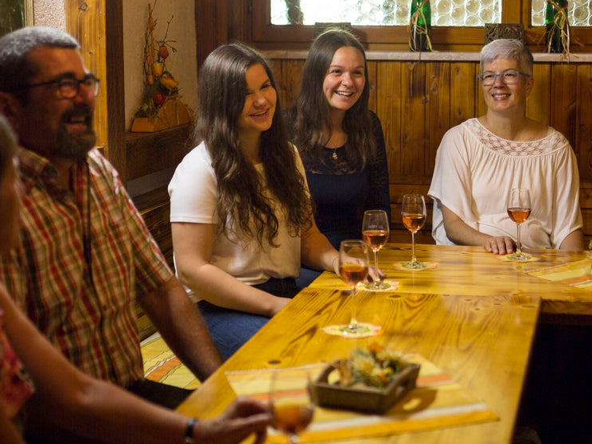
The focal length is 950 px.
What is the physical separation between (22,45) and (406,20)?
3.03m

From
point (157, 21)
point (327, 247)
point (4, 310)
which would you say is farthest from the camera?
point (157, 21)

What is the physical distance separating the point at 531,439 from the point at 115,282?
54.5 inches

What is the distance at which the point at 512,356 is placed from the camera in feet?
6.43

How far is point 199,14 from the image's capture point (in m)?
4.99

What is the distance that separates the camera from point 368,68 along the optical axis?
4.59 metres

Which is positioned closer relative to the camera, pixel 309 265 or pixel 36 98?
pixel 36 98

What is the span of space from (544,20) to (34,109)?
3.15 meters

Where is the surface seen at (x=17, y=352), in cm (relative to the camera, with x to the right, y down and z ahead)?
(-45, 21, 163)

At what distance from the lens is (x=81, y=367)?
7.08 ft

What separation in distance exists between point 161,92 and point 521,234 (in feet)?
6.24

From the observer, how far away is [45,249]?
206 cm

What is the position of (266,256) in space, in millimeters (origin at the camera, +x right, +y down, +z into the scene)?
(-89, 108, 3022)

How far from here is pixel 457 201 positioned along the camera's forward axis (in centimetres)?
381

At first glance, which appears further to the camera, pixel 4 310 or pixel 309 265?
pixel 309 265

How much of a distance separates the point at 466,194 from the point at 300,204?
1017mm

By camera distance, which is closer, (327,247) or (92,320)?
(92,320)

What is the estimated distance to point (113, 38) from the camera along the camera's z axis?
372 centimetres

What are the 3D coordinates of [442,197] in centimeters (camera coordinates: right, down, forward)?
(60, -10, 386)

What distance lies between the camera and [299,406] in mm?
1490

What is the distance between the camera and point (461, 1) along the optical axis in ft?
15.5

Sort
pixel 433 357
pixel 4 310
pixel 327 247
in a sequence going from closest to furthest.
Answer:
pixel 4 310 < pixel 433 357 < pixel 327 247

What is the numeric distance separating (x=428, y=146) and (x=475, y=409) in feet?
10.1
